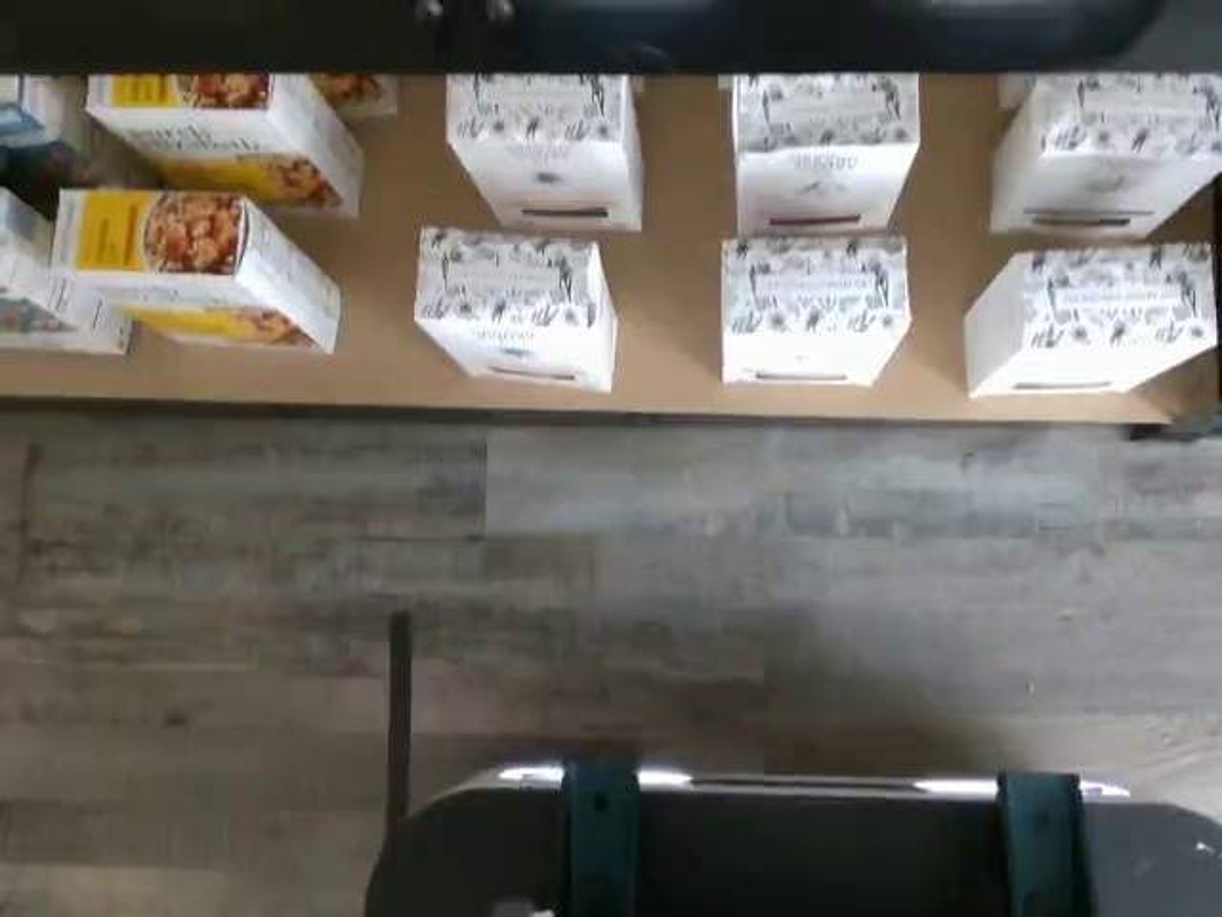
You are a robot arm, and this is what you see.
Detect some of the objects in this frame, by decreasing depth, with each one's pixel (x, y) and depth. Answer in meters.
- white yellow food box: [354, 96], 0.969 m
- white yellow food box: [39, 310], 0.866 m
- white yellow food box: [48, 134], 0.840 m
- white yellow food box: [264, 138], 0.834 m
- white patterned box: [548, 151], 0.819 m
- white patterned box: [816, 153], 0.788 m
- white yellow food box: [191, 266], 0.779 m
- white patterned box: [501, 306], 0.776 m
- white patterned box: [1083, 153], 0.770 m
- white patterned box: [835, 312], 0.760 m
- white patterned box: [1085, 319], 0.743 m

